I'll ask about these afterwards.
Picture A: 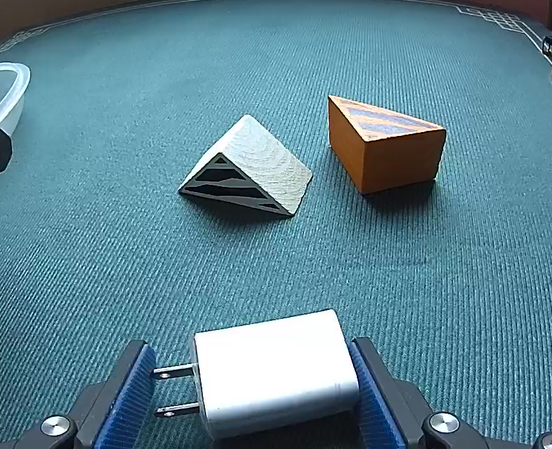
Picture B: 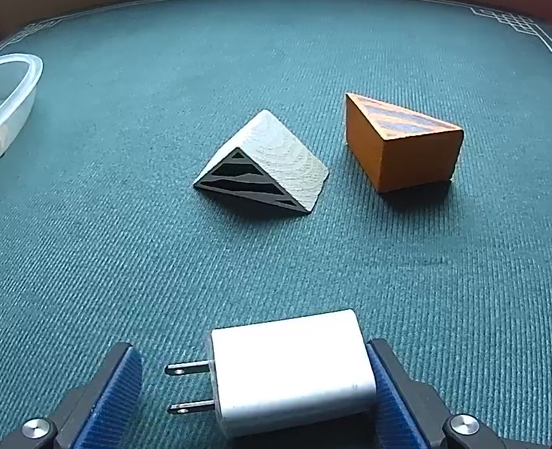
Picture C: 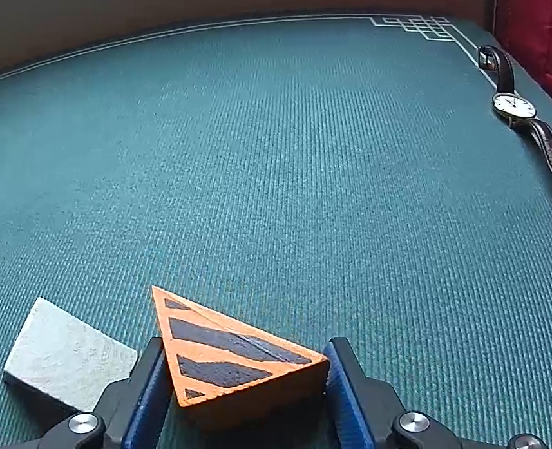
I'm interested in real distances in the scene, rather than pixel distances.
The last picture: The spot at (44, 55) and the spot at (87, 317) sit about forty centimetres from each other.
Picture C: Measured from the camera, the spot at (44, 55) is thirty-nine centimetres away.
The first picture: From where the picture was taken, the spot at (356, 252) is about fifteen centimetres away.
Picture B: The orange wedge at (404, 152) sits sixteen centimetres from the camera.
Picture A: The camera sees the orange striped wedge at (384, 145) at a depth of sixteen centimetres.
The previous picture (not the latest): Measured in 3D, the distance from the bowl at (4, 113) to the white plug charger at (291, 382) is twenty-three centimetres.
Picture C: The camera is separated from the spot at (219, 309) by fourteen centimetres.
